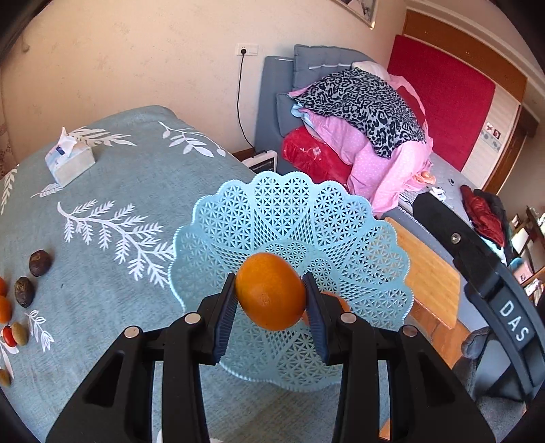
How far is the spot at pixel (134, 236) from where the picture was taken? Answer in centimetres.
21.9
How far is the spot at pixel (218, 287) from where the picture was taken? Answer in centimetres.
18.3
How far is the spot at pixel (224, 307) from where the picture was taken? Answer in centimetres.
8.8
